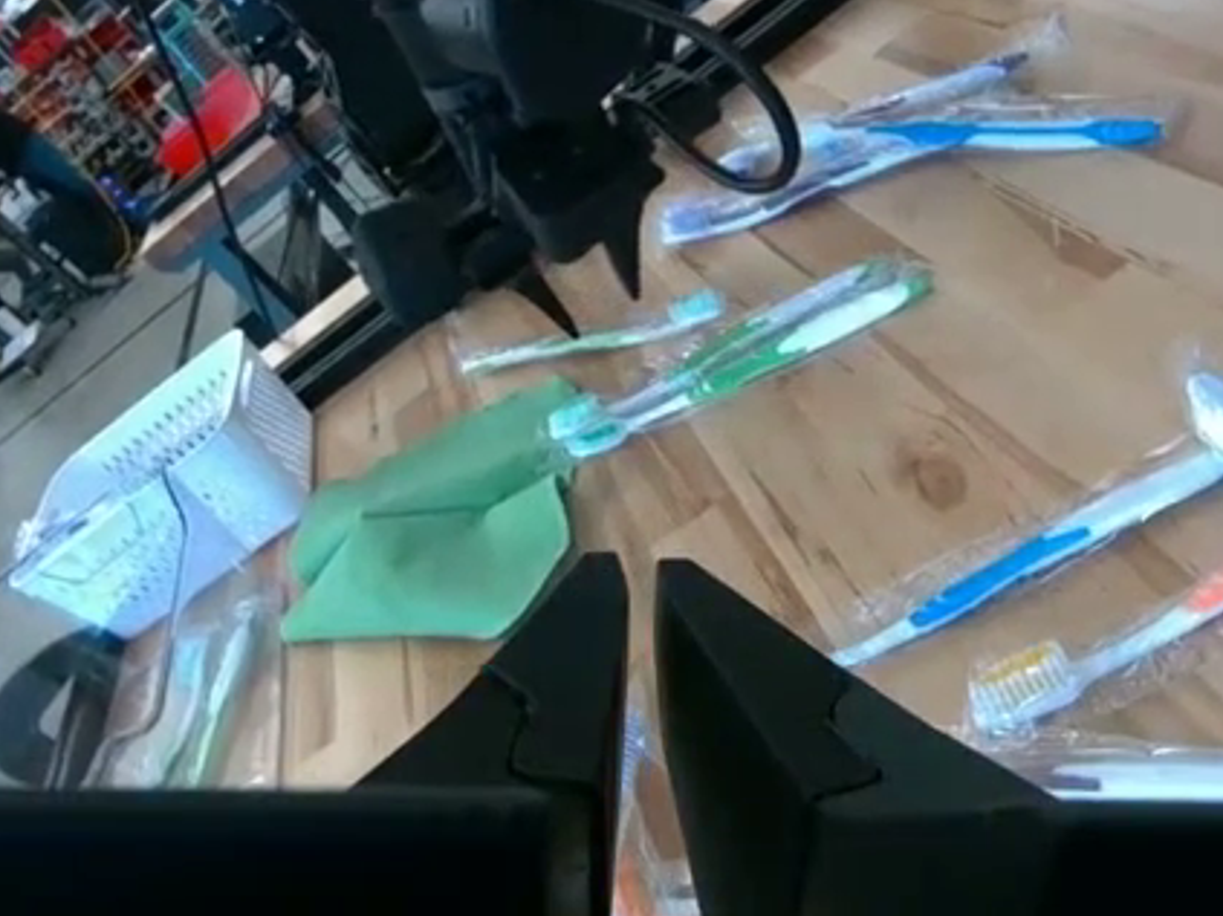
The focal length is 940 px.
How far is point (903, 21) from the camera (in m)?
0.58
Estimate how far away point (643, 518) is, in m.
0.42
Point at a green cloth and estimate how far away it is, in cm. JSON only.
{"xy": [432, 541], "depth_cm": 47.3}
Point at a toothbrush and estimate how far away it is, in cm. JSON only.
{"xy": [1192, 475], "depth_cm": 28.0}
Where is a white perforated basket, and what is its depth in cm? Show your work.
Location: (221, 449)
Opposite edges: (38, 599), (297, 400)
Span in the image = √((297 − 38)² + (599 − 400)²) = 327 px
Physical span ≈ 21.0 cm
Distance = focal length × physical span ÷ span in the image = 940 × 21.0 ÷ 327 = 60.4 cm
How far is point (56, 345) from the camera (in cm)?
543.8
